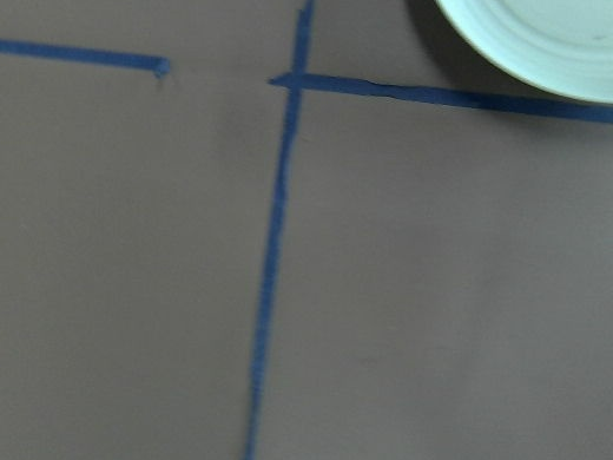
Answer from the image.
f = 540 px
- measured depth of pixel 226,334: 37 cm
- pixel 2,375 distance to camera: 40 cm
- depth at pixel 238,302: 37 cm
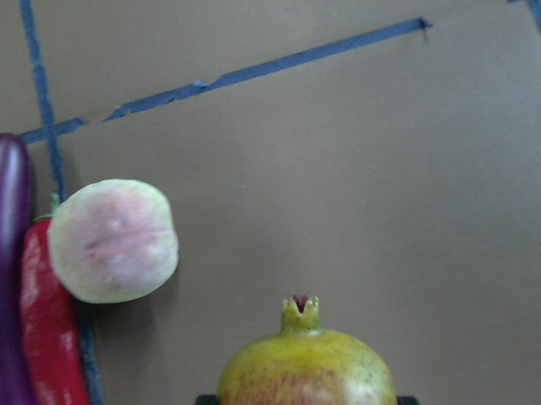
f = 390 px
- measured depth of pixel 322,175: 29 cm
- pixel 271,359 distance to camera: 14 cm
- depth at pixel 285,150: 30 cm
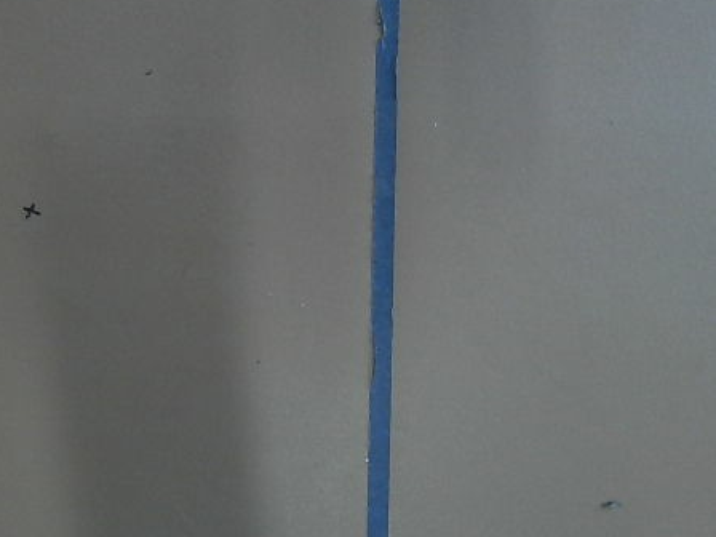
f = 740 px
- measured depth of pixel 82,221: 34 cm
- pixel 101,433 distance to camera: 35 cm
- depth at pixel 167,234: 34 cm
